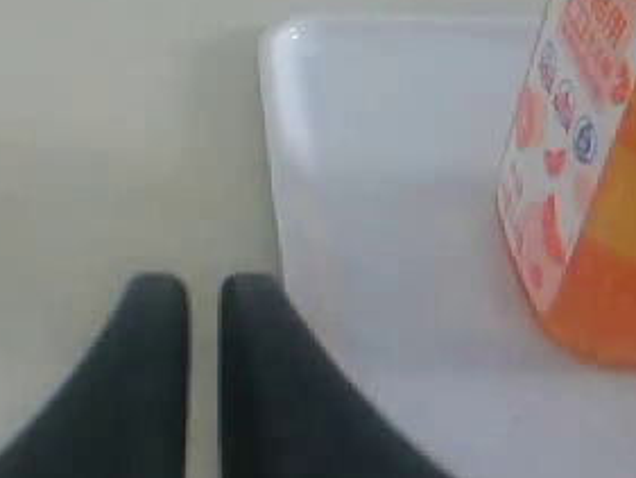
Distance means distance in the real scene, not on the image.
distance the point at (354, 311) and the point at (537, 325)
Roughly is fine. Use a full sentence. As the crow flies, the point at (354, 311) to the point at (537, 325) is 6 cm.
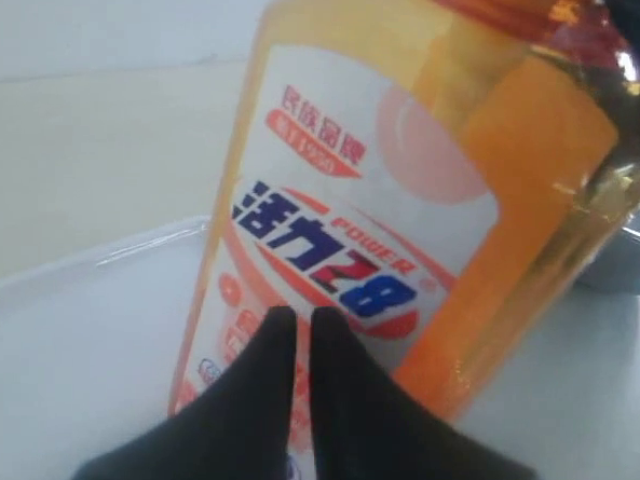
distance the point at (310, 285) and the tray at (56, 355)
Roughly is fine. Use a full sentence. As the crow flies, the point at (310, 285) to the tray at (56, 355) is 18 cm.
